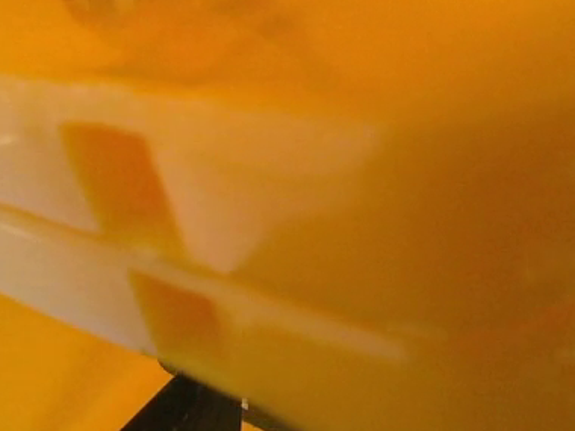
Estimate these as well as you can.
The point at column 14, row 357 appears at a camera distance of 148 mm.
From the point at column 6, row 309 to the point at column 14, row 357 it is 12 mm.
Along the camera's viewing axis, the point at column 6, row 309 is 145 mm out.
The point at column 71, row 422 lies at roughly 160 mm from the camera.
Relative to the camera, the point at column 11, row 331 sits at a depth of 147 mm.
The distance from the point at column 71, row 422 to the point at column 11, row 331 is 31 mm.
